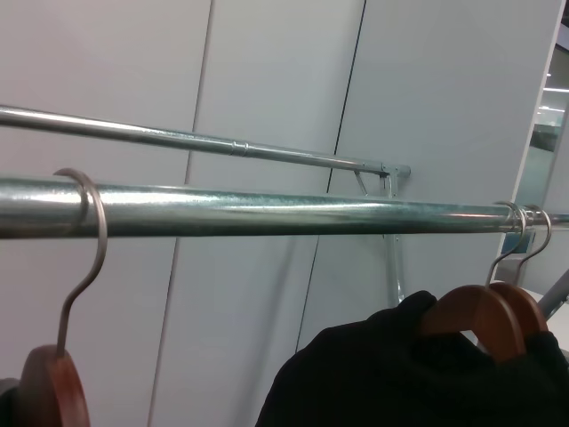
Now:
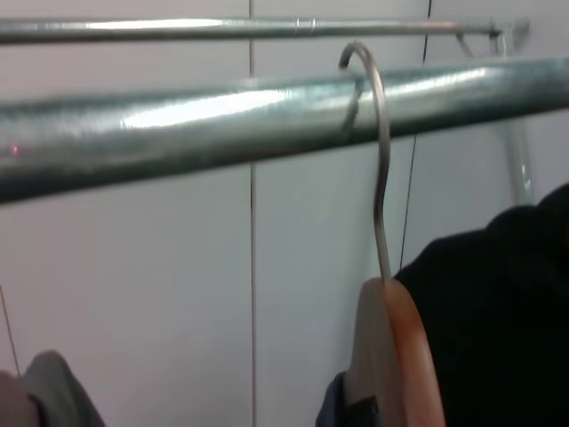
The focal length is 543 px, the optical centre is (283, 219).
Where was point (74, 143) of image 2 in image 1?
[157, 211]
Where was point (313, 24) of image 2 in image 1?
[246, 147]
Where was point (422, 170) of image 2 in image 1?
[320, 278]
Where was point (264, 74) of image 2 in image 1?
[197, 178]
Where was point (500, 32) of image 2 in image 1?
[387, 174]
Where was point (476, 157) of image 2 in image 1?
[364, 271]
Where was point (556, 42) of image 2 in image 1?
[429, 188]
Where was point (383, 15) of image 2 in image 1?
[299, 147]
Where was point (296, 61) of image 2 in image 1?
[225, 172]
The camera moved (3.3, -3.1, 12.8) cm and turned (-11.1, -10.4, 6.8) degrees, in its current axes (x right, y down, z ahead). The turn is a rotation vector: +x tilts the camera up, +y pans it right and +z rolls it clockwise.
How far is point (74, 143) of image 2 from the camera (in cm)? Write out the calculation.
In image 1: (157, 211)
Lens distortion: small
Corrected for the turn = (157, 211) rotated by (11.1, 10.4, -6.8) degrees = (250, 115)
Disparity in x = 250 - 74 = 176 px
Pixels from centre = 250 - 283 = -33 px
Depth = (focal length * move right - pixels from centre * move ahead) / disparity = (543 * 3.3 - (-33) * 12.8) / 176 = (1791.9 - (-422.4)) / 176 = 2214.3 / 176 = 12.6 cm
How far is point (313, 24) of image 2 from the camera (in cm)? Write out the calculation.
In image 1: (246, 147)
Lens distortion: small
Corrected for the turn = (246, 147) rotated by (11.1, 10.4, -6.8) degrees = (330, 35)
Disparity in x = 330 - 313 = 17 px
Pixels from centre = 330 - 283 = 47 px
Depth = (focal length * move right - pixels from centre * move ahead) / disparity = (543 * 3.3 - 47 * 12.8) / 17 = (1791.9 - 601.6) / 17 = 1190.3 / 17 = 70.0 cm
